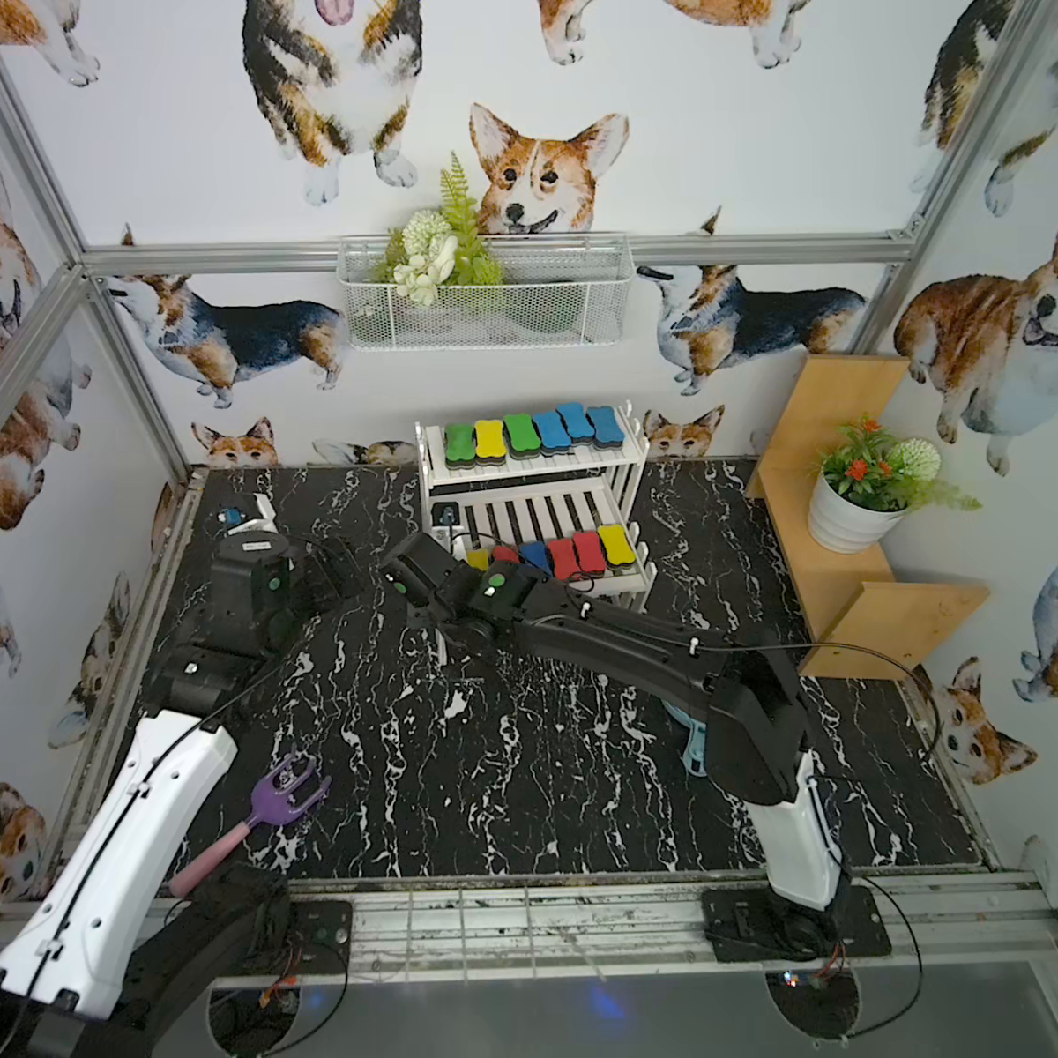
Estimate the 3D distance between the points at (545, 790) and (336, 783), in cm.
27.3
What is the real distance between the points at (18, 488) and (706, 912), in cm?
97.0
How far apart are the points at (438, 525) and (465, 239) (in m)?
0.35
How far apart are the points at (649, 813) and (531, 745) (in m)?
0.17
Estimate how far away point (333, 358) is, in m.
1.10
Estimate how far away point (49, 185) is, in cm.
85.4
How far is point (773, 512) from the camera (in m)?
1.07
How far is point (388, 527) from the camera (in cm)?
115.2
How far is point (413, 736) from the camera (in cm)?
90.9
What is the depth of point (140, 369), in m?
1.08
